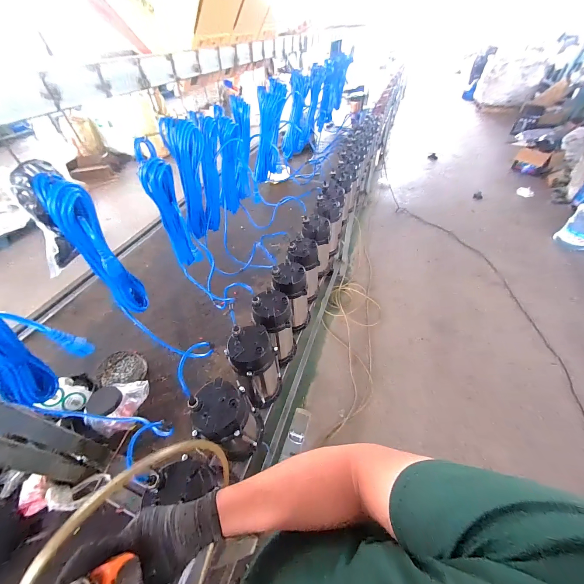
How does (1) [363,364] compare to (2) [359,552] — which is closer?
(2) [359,552]

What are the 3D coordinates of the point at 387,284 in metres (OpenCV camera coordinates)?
(0.872, -0.070, 2.334)

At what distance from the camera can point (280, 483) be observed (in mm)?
370

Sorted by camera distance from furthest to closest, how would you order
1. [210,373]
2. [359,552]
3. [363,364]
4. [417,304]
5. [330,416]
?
[417,304] > [363,364] > [330,416] > [210,373] > [359,552]

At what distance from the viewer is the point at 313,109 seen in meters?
1.55

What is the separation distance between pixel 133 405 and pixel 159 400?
10.4cm

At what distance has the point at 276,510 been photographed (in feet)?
1.17

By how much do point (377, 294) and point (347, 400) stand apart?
109.3 centimetres

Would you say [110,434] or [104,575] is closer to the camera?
[104,575]

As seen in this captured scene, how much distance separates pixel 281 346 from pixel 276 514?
522 millimetres

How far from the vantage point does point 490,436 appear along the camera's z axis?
1526 mm

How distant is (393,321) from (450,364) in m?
0.51

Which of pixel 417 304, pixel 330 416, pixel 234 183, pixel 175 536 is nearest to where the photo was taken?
pixel 175 536

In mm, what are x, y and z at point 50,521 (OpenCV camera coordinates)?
(-574, 544, 604)

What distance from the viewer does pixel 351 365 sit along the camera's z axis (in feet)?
5.55

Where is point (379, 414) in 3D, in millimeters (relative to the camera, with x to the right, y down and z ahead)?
(515, 718, 1496)

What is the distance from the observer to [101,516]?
2.059 ft

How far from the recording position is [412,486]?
260mm

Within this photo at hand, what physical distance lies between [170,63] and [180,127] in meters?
0.15

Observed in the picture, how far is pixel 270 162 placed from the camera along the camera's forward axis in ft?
3.98

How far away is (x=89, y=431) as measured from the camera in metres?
0.70

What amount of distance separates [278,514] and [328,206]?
1.08 meters

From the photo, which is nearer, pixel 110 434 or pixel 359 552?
pixel 359 552
